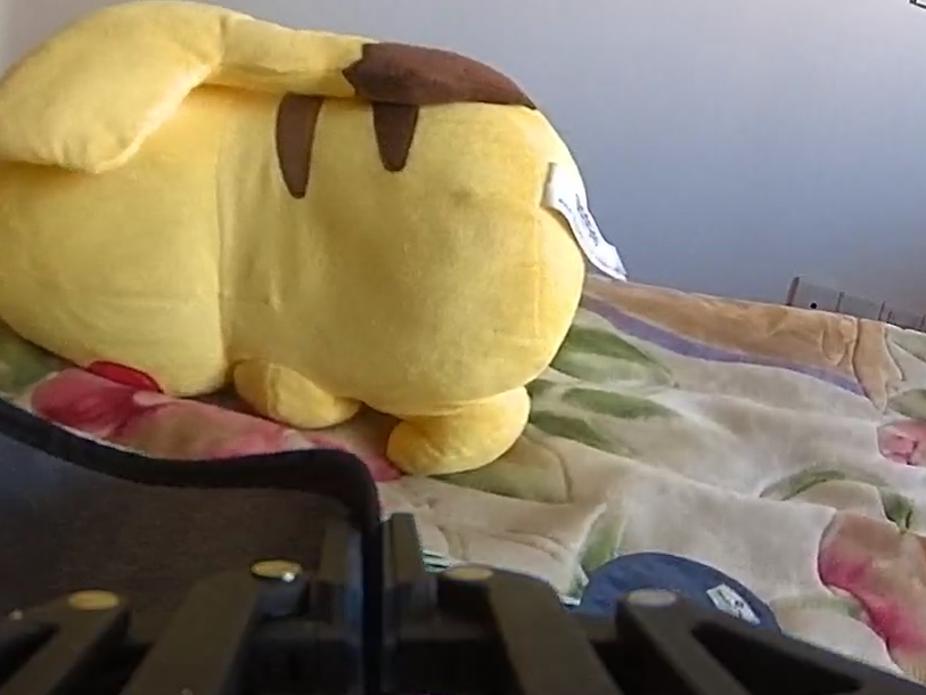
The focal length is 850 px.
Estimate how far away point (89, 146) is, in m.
0.436
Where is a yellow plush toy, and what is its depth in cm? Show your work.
Pixel: (320, 223)
Endpoints: (167, 389), (265, 23)
Apparent span = √((265 - 167)² + (389 - 23)²) = 379 px
Actual span ≈ 21.9 cm
Distance = focal length × actual span / apparent span = 850 × 21.9 / 379 = 49.1 cm
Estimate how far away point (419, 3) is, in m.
1.388
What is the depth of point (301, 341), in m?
0.462
